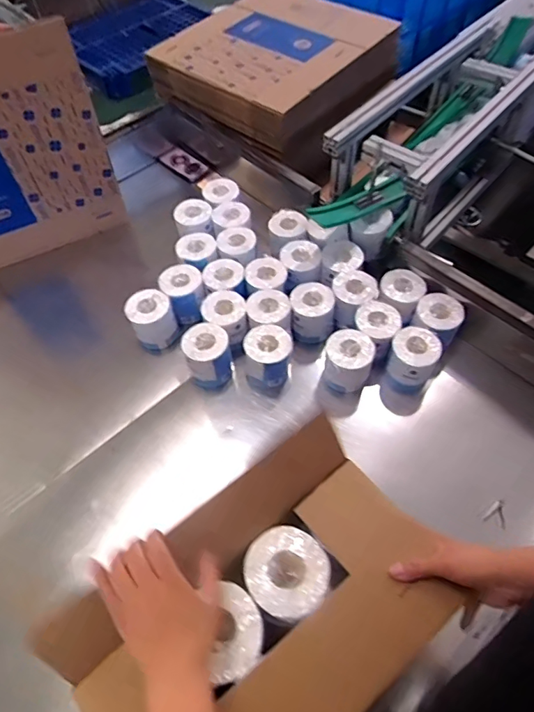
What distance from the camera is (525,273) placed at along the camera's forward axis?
2.408 meters

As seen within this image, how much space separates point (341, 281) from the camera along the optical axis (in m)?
1.129

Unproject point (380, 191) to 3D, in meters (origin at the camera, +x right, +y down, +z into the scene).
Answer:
(0.288, -0.414, 1.205)

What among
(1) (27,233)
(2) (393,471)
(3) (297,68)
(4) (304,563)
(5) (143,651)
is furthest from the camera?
(3) (297,68)

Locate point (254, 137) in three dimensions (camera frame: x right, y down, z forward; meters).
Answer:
(-0.037, -0.663, 1.449)

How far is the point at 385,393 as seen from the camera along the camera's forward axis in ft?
3.642

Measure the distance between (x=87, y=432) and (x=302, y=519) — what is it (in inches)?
24.26

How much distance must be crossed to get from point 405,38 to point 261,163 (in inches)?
60.42

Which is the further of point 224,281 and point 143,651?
point 224,281

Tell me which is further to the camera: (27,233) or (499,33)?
(499,33)

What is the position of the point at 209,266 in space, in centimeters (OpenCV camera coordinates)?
(-13.9, -21.7, 115.6)

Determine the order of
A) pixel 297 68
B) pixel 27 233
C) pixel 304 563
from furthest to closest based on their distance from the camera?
pixel 297 68, pixel 27 233, pixel 304 563

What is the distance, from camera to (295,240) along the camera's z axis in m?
1.212

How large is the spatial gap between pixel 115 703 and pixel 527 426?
103.8 centimetres

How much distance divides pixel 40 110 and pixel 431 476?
3.904ft

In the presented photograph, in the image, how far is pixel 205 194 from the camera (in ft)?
4.373

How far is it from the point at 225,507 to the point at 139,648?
16.8 cm

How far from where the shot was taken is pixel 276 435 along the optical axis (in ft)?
3.397

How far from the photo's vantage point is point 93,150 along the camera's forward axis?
1.214 meters

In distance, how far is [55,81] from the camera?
3.422 ft

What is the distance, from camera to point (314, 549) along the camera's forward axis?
57.6 centimetres

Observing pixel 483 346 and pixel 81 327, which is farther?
pixel 81 327

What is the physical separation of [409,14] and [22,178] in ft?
6.531
